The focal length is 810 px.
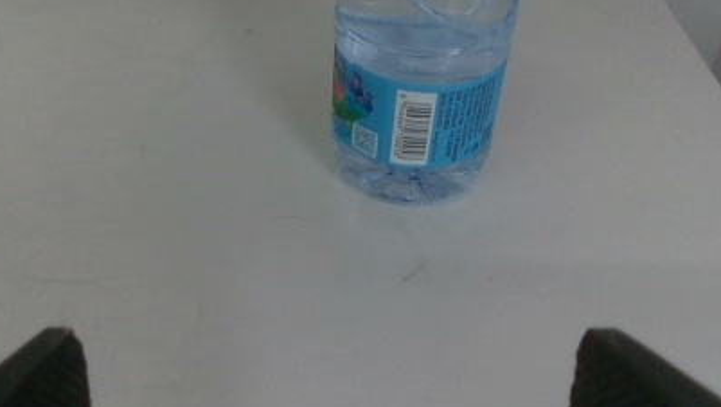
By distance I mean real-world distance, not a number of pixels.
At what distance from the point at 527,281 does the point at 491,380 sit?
0.047 metres

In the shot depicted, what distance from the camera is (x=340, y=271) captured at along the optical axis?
0.295 metres

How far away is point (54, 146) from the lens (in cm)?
33.4

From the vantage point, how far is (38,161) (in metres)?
0.327

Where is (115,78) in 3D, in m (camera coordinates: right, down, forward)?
(-0.115, -0.059, 0.372)

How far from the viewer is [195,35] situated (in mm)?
404

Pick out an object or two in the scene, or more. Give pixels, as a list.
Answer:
- water bottle (427,22)

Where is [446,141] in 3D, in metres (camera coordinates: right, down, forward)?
(0.031, -0.022, 0.296)

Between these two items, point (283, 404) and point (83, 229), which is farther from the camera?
point (83, 229)

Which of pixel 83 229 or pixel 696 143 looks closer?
pixel 83 229

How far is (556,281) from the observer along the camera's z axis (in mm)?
299

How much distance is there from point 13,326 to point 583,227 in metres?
0.211

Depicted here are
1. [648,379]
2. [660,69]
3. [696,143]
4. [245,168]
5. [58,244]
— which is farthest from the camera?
[660,69]

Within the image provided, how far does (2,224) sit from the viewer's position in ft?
0.982

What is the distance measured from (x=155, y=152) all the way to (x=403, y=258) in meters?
0.115

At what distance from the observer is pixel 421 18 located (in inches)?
10.42

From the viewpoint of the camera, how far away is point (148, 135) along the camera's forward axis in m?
0.343

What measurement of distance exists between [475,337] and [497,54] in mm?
95
